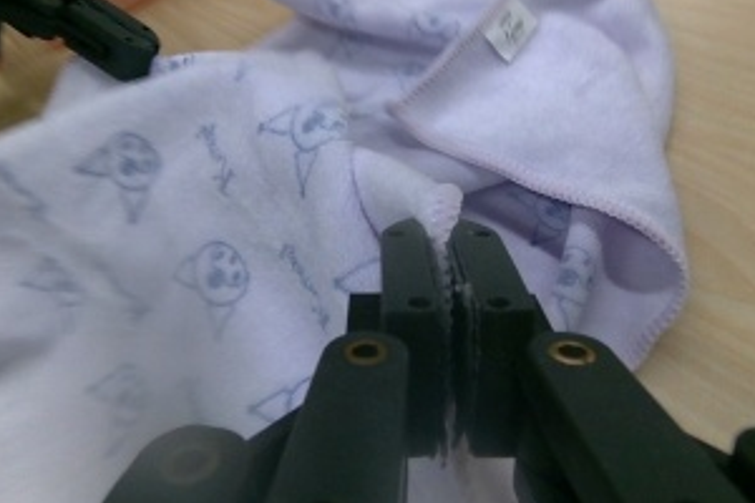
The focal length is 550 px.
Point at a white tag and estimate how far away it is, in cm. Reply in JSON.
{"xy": [509, 28], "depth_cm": 23.0}
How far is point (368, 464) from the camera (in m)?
0.053
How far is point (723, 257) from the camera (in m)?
0.182
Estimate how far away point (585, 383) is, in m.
0.065
